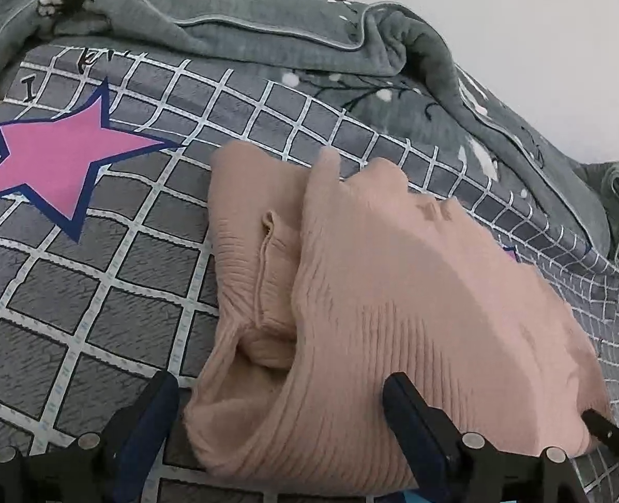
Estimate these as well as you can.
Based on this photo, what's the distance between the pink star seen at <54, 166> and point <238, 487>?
Roughly 8.4 inches
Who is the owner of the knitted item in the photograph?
The photograph does not indicate who owns it.
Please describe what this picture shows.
A folded, pinkish-tan ribbed knit garment lies on a grey checked sheet with a star design, with a rumpled grey-green patterned quilt behind it and dark gripper parts visible along the lower edge.
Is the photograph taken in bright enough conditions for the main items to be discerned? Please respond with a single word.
Yes
